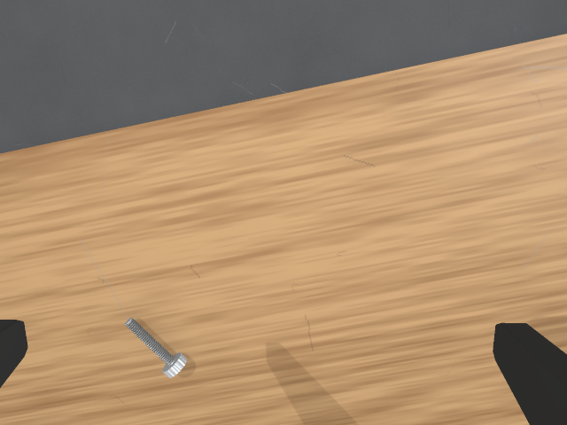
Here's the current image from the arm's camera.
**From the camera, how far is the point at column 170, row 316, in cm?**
About 25.0 cm

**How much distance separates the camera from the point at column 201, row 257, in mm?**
About 240 mm

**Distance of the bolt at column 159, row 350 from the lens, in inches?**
About 9.7 in

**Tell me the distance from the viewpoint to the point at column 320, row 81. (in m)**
About 0.217 m

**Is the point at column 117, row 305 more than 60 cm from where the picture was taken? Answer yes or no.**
No

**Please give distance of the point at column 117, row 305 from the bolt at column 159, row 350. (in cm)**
About 2.9 cm

